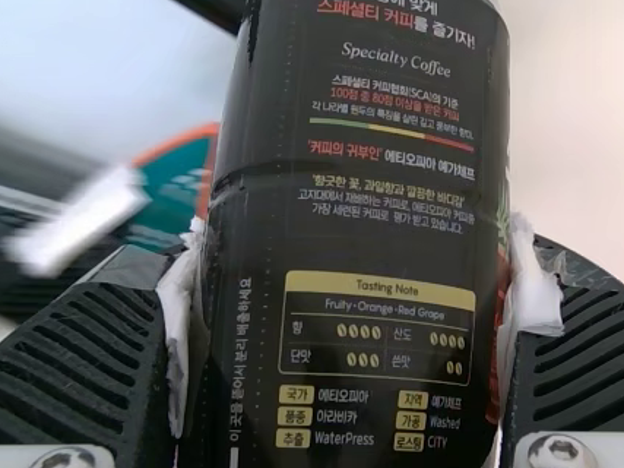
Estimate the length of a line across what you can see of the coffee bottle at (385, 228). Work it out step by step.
Actual size: about 5.2 cm
Edge pixels: (209, 213), (508, 240)
Size in the image = sqrt((508 - 209)^2 + (240 - 213)^2) = 300 px
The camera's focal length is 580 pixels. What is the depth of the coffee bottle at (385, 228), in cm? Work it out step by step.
Depth = focal length * actual size / size in the image = 580 * 5.2 / 300 = 10.1 cm
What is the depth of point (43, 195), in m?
1.201
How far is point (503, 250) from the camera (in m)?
0.103
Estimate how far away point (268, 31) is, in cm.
10.0
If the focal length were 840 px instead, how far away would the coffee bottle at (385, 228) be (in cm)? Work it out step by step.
Depth = focal length * actual size / size in the image = 840 * 5.2 / 300 = 14.6 cm
